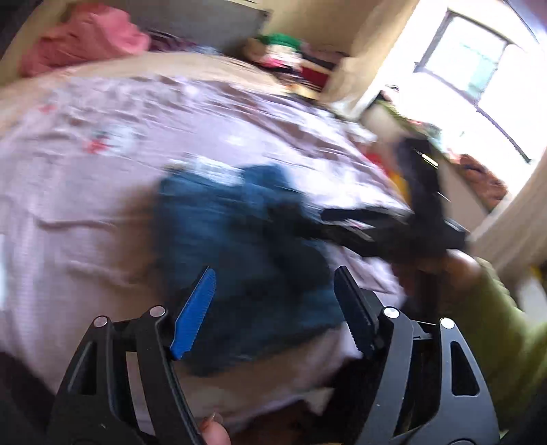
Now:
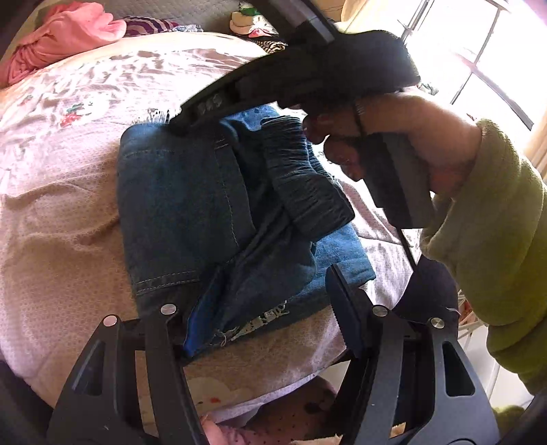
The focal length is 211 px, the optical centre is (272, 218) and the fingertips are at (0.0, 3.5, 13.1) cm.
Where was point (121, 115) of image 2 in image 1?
[147, 154]
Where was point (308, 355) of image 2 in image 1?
[297, 377]
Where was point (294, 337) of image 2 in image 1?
[286, 363]
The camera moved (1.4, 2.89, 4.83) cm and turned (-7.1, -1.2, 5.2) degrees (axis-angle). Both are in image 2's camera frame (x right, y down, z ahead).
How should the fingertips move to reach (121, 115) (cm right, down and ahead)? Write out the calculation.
Same point in image 1: (147, 154)
Lens distortion: too large to triangulate
Depth ≈ 19.5 cm
Right of the camera ≈ -19.6 cm
Down from the camera ≈ -13.3 cm
Offset = (right, down, depth) − fingertips = (-19.6, -13.3, 19.5) − (0.0, 3.5, 13.1) = (-19.6, -16.8, 6.4) cm
Between the fingers? no
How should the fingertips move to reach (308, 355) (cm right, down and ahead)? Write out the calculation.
Same point in image 1: (297, 377)
Lens distortion: too large to triangulate
Depth ≈ 15.0 cm
Right of the camera ≈ 3.1 cm
Down from the camera ≈ 11.7 cm
Offset = (right, down, depth) − fingertips = (3.1, 11.7, 15.0) − (0.0, 3.5, 13.1) = (3.1, 8.2, 1.9) cm
Between the fingers? no
